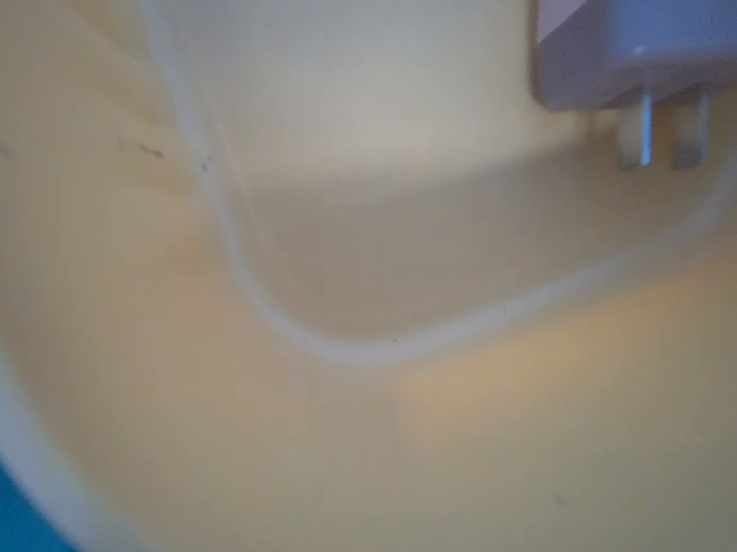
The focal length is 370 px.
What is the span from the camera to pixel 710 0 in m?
0.07

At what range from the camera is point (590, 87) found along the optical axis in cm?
8.0

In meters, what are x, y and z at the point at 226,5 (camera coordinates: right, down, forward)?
(-0.031, -0.055, 0.075)

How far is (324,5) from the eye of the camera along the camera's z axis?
0.08 metres

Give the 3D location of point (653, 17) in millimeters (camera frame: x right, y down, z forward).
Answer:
(49, -43, 73)

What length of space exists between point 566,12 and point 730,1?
0.02 metres

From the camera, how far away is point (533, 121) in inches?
3.47

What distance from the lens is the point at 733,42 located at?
7.5 cm

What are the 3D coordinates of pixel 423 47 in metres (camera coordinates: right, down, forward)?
(0.011, -0.046, 0.082)

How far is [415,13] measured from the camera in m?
0.08

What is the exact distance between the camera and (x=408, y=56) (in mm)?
82

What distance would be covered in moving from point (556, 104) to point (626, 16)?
16 mm

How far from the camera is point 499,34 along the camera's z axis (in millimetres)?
84

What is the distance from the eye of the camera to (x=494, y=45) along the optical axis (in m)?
0.08

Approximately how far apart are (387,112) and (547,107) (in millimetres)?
35

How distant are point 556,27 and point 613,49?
0.042ft
